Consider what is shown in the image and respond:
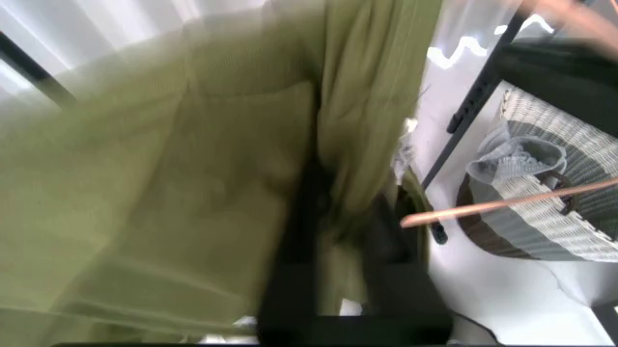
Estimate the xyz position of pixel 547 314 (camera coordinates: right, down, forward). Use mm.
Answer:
(811, 477, 1041)

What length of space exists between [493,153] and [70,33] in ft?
4.032

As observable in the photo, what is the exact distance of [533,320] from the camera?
103.6 cm

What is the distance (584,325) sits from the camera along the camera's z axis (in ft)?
3.351

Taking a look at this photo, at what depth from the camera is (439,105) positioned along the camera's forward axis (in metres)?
1.405

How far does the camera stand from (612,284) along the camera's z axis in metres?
1.063

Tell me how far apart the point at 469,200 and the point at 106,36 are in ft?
4.265

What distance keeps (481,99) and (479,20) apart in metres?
0.963

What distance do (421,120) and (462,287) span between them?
0.699 m

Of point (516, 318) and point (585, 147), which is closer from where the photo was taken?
point (585, 147)

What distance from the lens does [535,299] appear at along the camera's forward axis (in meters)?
1.062

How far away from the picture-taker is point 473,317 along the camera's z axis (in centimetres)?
104.1

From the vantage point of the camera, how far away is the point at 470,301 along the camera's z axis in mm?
1068

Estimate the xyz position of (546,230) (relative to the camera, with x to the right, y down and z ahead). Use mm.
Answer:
(626, 149, 811)

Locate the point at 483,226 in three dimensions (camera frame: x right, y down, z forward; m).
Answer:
(0.579, 0.172, 1.025)

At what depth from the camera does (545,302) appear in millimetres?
1056

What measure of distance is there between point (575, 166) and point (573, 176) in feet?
0.143

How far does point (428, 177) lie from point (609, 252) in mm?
489

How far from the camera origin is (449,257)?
113.1cm
